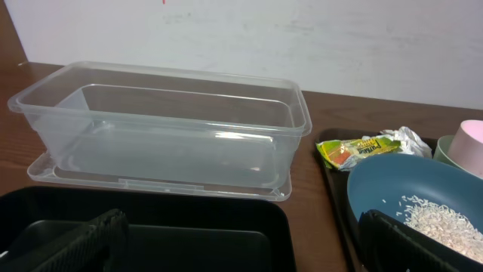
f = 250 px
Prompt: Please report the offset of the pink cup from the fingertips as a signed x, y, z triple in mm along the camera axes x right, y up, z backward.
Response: 285, 14, -215

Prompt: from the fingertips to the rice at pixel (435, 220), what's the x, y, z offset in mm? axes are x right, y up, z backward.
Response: 231, -66, -196

